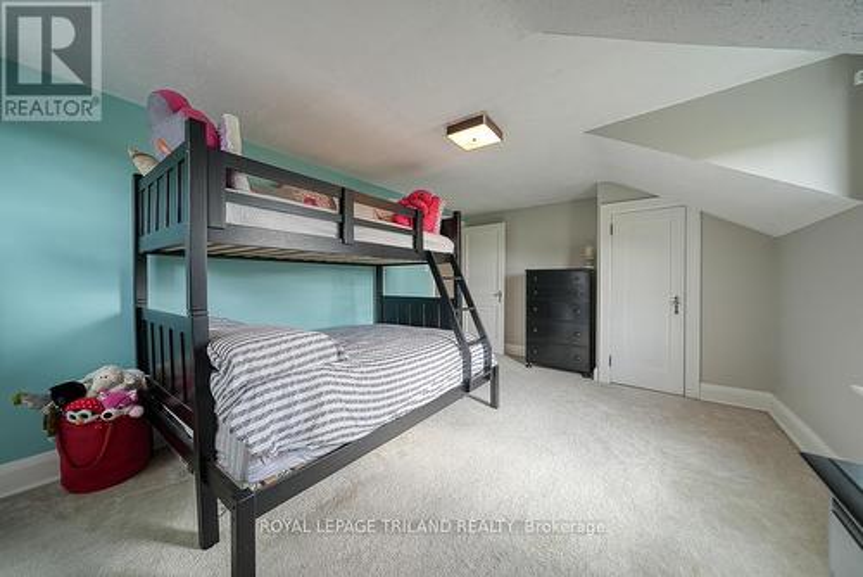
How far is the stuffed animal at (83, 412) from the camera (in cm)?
140.2
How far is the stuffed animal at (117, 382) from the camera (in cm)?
155.9
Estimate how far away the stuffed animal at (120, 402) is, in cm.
149.9
